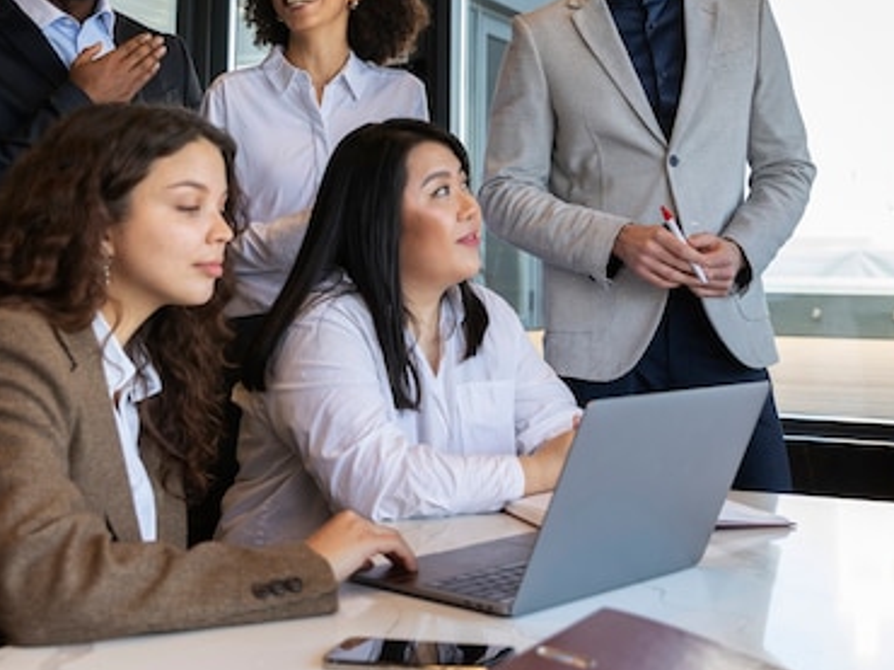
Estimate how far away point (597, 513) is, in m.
1.08
